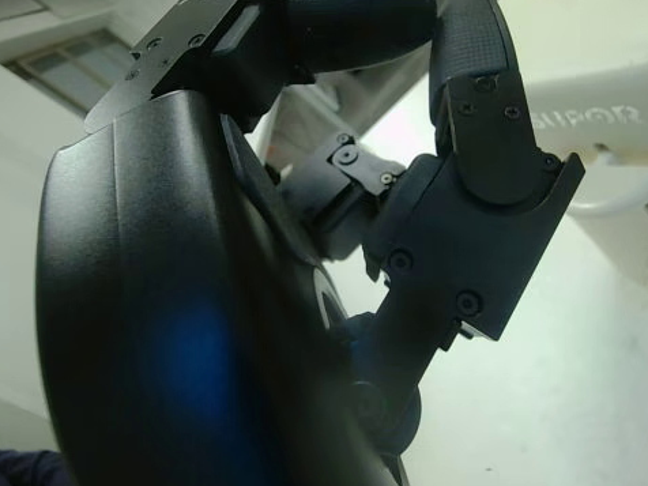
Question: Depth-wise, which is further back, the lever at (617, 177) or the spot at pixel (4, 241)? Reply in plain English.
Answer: It would be the spot at pixel (4, 241).

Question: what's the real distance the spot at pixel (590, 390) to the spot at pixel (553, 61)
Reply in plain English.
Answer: Estimated: 18.5 centimeters.

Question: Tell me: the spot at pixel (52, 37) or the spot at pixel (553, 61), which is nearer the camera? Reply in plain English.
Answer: The spot at pixel (553, 61) is closer.

